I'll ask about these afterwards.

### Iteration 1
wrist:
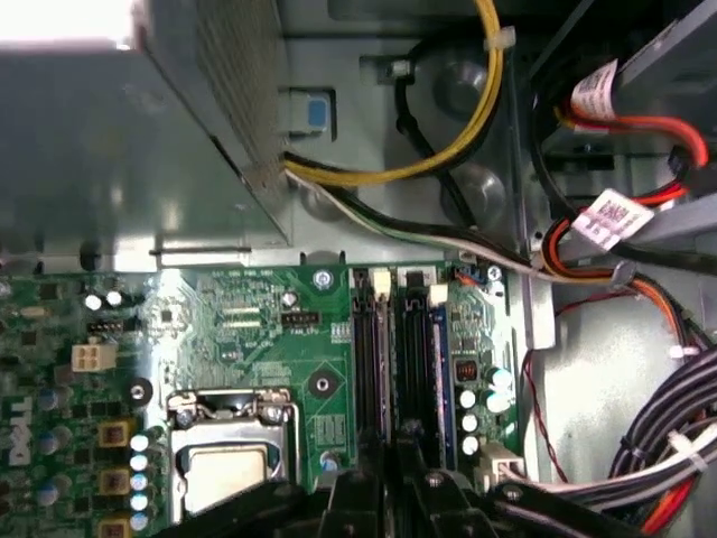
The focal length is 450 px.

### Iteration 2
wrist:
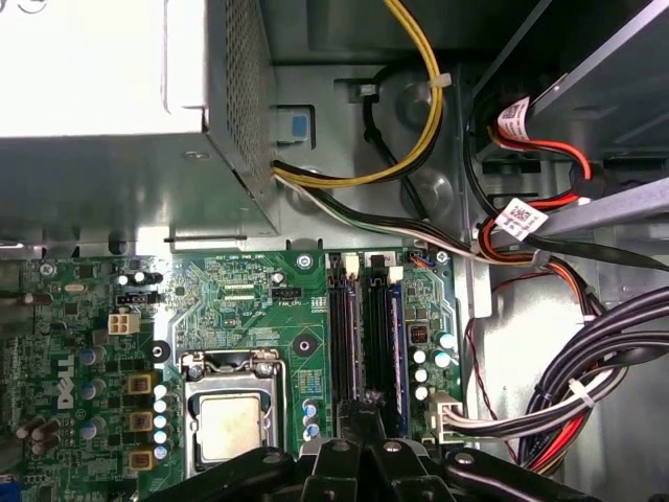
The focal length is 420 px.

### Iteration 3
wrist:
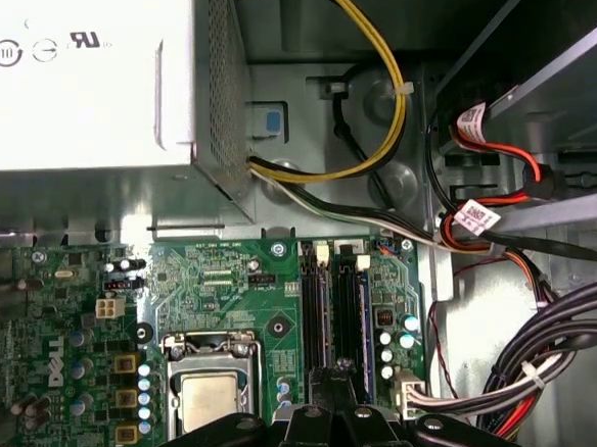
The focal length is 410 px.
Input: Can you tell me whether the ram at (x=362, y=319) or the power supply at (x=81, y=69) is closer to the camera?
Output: The power supply.
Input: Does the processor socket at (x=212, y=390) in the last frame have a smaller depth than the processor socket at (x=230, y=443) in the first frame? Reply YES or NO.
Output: NO.
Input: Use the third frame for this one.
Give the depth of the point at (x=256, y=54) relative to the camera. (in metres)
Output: 0.239m.
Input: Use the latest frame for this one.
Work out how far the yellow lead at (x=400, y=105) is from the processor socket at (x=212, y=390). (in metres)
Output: 0.172m.
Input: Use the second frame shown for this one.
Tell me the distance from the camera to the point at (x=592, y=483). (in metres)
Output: 0.231m.
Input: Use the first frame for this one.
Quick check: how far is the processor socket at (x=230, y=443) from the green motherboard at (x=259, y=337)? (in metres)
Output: 0.043m.
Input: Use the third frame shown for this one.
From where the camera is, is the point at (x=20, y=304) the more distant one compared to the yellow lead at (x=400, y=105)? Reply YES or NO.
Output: YES.
